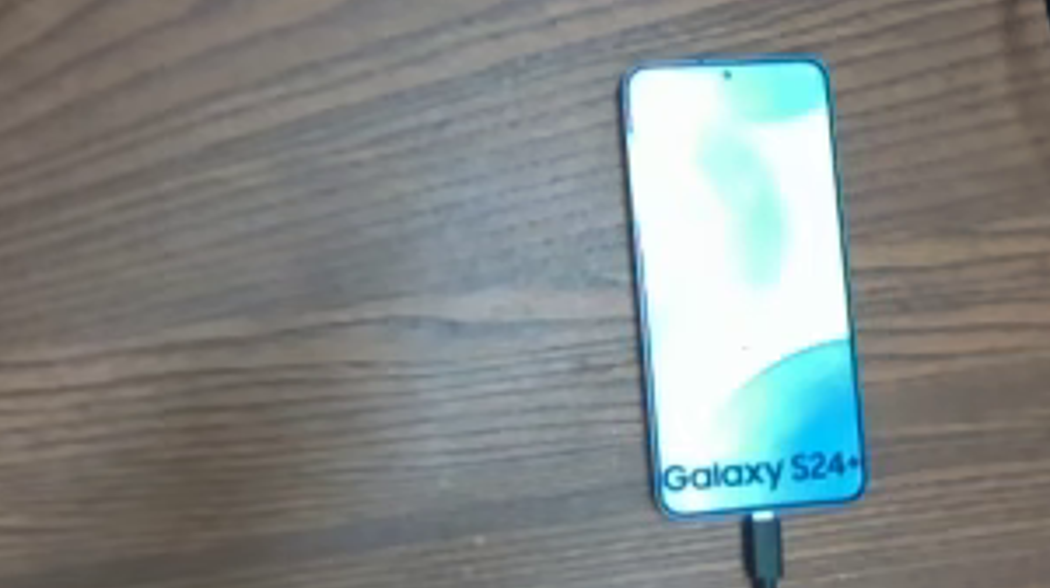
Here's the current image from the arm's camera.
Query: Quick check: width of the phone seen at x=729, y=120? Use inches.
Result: About 2.9 inches, judging by the image.
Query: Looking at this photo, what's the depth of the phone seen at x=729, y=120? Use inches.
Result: Roughly 15.8 inches from the viewpoint.
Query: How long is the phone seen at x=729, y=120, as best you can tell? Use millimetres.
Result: It's 155 millimetres long.
